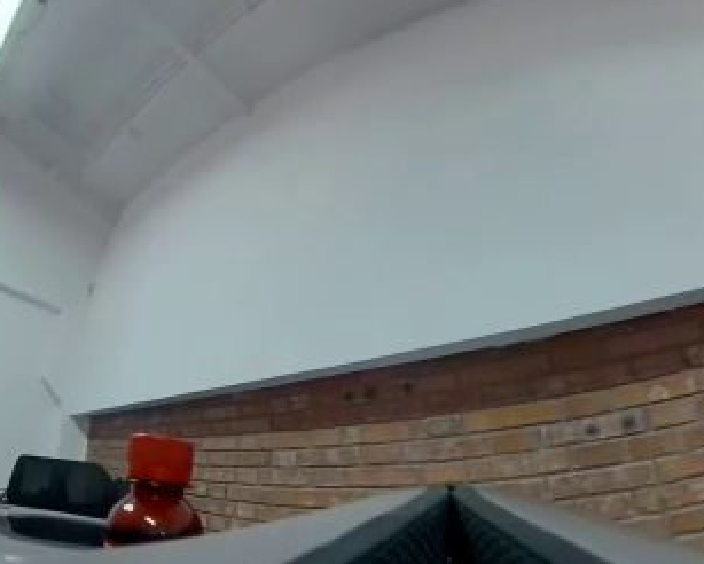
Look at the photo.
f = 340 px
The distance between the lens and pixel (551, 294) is 64.9 cm.
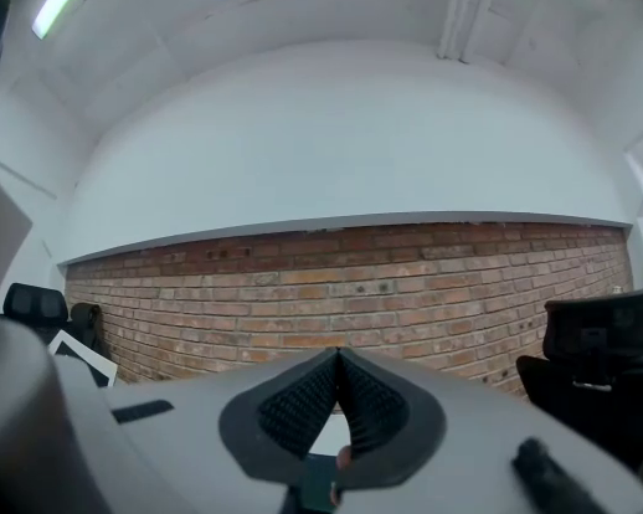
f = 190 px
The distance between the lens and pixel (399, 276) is 65.4 cm.
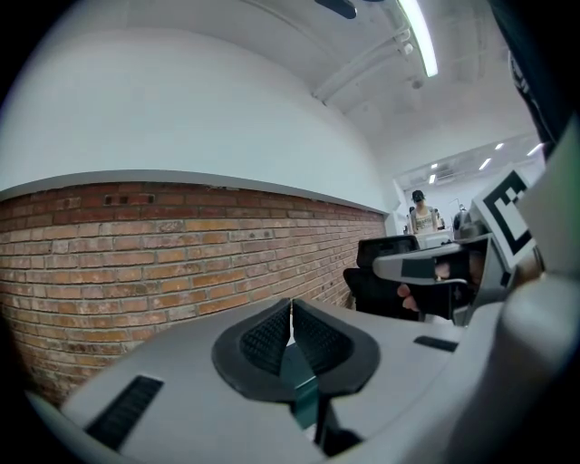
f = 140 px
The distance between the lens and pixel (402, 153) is 210.8 cm.
